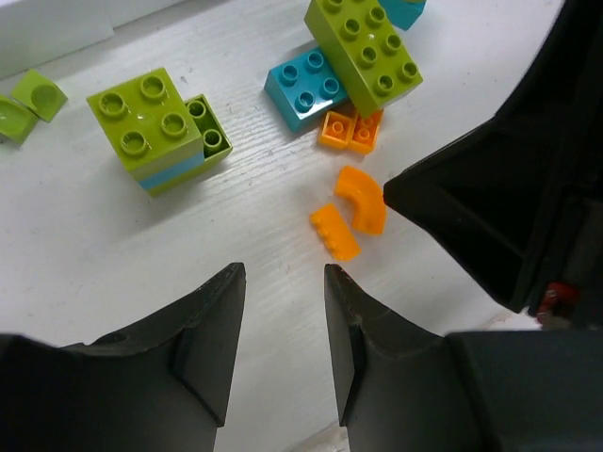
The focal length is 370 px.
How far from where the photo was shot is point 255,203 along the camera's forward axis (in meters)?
0.20

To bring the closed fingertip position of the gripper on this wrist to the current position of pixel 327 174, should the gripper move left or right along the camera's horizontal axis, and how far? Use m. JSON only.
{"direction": "right", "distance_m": 0.020}

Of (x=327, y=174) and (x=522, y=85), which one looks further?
(x=327, y=174)

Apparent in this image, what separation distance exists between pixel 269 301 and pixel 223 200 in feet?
0.20

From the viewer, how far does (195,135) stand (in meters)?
0.14

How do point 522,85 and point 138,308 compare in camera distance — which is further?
point 138,308

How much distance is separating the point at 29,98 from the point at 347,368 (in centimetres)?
18.5

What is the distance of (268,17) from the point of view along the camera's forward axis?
21.5 centimetres

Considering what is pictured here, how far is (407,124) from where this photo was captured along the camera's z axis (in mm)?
230

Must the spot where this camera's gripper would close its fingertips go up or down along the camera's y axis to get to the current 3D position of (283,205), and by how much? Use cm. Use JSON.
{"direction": "up", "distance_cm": 3.1}

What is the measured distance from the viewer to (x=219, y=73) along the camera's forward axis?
20.5 centimetres

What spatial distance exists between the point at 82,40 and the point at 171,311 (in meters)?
0.17

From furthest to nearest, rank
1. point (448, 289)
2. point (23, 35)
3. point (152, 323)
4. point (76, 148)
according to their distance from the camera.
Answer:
point (448, 289) → point (76, 148) → point (23, 35) → point (152, 323)

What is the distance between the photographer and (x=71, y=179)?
0.601ft

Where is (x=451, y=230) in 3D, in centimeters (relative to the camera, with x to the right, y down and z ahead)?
(6.0, 0.0, 14.8)

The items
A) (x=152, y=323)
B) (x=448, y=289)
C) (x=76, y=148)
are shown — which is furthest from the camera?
(x=448, y=289)

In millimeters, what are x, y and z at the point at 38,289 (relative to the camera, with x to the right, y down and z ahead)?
(-128, 28, 176)

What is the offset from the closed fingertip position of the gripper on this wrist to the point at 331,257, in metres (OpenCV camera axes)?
(0.022, -0.001, 0.063)

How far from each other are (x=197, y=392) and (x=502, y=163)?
108mm

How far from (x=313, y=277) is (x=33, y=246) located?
0.14 metres

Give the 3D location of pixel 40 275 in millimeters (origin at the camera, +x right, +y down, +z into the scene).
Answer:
(-127, 21, 177)

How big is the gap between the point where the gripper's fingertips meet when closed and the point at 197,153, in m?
0.07

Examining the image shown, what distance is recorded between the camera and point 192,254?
0.637ft

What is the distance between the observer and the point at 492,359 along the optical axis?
33 millimetres

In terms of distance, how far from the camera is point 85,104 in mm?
188

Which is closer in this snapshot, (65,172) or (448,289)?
(65,172)

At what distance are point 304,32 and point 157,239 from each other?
0.485 feet
